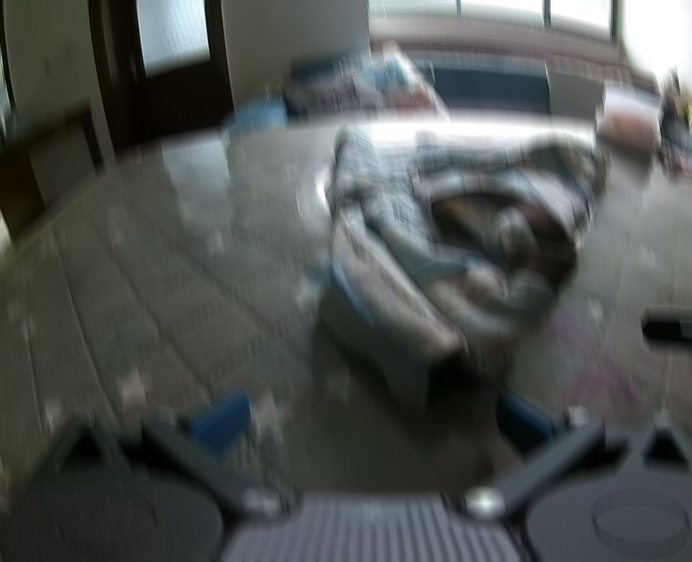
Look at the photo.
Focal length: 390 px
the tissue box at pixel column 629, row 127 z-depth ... 19.9 in
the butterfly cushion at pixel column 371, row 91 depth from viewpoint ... 60.8 in
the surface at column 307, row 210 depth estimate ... 14.3 in
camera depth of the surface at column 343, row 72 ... 62.4 in
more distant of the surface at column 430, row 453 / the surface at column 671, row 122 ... The surface at column 671, row 122
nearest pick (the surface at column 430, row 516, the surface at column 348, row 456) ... The surface at column 430, row 516
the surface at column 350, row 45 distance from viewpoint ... 71.0 in
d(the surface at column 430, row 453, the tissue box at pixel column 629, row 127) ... 26.7 in
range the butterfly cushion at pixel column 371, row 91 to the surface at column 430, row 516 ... 68.1 in
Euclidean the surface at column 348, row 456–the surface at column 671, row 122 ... 106.0 in
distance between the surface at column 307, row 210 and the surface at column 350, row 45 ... 74.0 in
